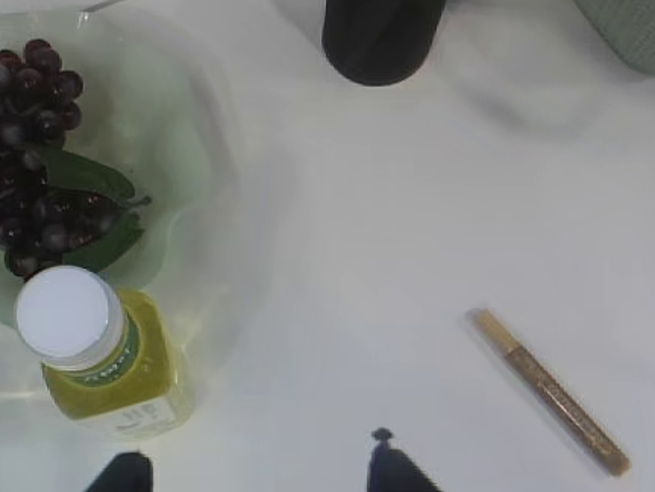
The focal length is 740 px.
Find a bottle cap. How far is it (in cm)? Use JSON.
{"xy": [70, 316], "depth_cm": 29.4}
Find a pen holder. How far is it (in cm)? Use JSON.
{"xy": [381, 29], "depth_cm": 48.7}
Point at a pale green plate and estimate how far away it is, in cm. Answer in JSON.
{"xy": [141, 128], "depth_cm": 52.3}
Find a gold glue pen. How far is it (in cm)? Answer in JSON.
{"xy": [508, 346], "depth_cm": 48.3}
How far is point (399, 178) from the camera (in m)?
0.528
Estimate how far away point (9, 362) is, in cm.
49.8
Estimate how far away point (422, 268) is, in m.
0.508
